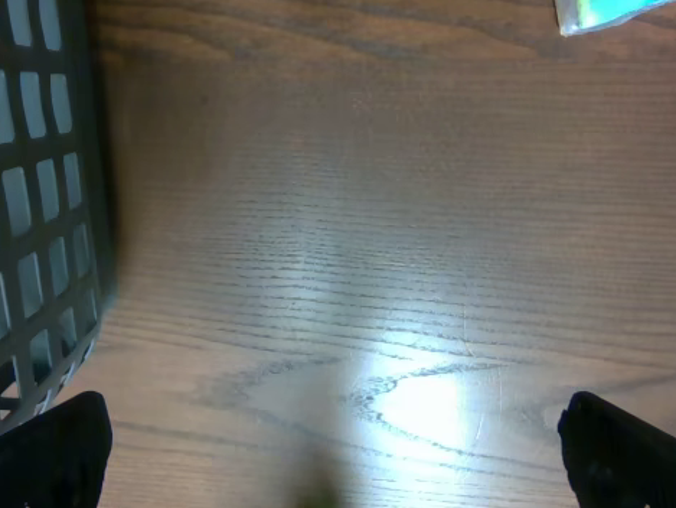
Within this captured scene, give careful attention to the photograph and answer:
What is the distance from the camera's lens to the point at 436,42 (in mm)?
242

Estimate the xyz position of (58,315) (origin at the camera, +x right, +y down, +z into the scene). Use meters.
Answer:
(-0.130, 0.029, 0.215)

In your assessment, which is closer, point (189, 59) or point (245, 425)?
point (189, 59)

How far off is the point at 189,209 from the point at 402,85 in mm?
142

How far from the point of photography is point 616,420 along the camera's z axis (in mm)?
79

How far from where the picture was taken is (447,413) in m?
0.311

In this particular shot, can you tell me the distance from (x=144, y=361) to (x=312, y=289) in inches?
5.10

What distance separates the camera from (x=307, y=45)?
24.7 centimetres

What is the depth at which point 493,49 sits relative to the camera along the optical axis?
241mm

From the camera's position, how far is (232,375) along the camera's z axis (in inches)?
12.40

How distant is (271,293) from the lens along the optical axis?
0.962 feet

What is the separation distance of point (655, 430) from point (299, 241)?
22.2 centimetres

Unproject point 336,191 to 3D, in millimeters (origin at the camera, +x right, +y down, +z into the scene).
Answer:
(-1, -36, 270)

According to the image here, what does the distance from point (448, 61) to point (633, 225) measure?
0.139 metres

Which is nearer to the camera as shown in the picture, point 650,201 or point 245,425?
point 650,201

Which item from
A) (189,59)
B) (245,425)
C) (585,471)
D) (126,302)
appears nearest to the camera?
(585,471)

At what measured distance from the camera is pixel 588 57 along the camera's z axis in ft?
0.783

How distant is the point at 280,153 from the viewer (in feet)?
0.872

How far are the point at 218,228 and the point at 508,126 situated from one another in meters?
0.175

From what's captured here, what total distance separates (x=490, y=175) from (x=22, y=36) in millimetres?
228

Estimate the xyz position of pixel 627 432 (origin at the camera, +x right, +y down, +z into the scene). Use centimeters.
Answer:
(4.7, 2.9, 7.5)

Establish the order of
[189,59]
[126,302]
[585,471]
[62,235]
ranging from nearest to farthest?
[585,471] < [62,235] < [189,59] < [126,302]

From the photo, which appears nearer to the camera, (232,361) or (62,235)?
(62,235)
